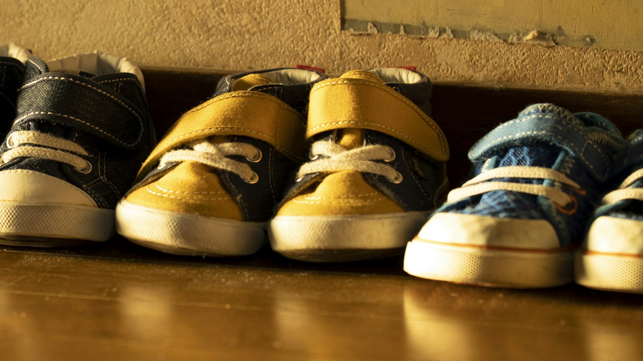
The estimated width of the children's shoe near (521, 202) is 60 millimetres.
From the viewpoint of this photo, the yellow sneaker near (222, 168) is 620 millimetres away.
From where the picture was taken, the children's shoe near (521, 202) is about 575 millimetres away.
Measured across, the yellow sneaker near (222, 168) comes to 52 millimetres.
